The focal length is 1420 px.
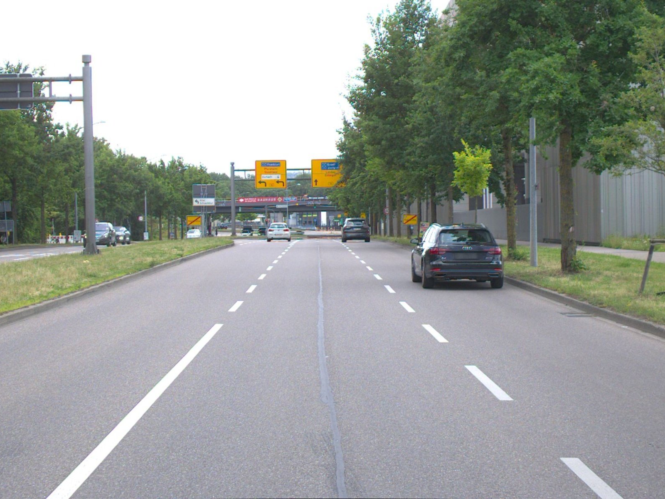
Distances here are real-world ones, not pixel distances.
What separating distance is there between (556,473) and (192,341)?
31.7ft

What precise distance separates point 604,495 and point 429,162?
63.2m

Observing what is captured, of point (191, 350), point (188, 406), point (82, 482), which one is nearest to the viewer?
point (82, 482)

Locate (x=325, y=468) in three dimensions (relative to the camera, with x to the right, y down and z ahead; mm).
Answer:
(-44, 1339, 8786)

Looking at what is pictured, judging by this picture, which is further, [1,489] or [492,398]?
[492,398]

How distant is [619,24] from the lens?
108 ft

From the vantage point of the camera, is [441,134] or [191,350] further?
[441,134]

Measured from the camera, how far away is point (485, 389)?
12968mm

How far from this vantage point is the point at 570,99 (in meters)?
30.7

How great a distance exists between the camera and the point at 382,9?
71765mm

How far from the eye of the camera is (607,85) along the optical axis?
105 ft

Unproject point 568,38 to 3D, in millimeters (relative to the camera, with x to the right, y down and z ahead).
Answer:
(5427, -4816, 32807)

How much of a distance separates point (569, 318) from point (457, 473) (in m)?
13.9

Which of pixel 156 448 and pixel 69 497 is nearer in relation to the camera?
pixel 69 497

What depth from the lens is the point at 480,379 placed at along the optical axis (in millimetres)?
13700

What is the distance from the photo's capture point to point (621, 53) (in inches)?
1369

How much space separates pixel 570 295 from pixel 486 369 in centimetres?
1275

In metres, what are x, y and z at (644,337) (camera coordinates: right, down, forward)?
(4.06, 1.14, 18.55)

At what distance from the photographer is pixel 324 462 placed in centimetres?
898

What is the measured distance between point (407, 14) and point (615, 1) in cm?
4112

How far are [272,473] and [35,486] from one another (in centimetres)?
140

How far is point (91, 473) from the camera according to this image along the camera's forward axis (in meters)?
8.53

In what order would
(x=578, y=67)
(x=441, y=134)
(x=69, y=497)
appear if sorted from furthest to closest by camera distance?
(x=441, y=134) → (x=578, y=67) → (x=69, y=497)
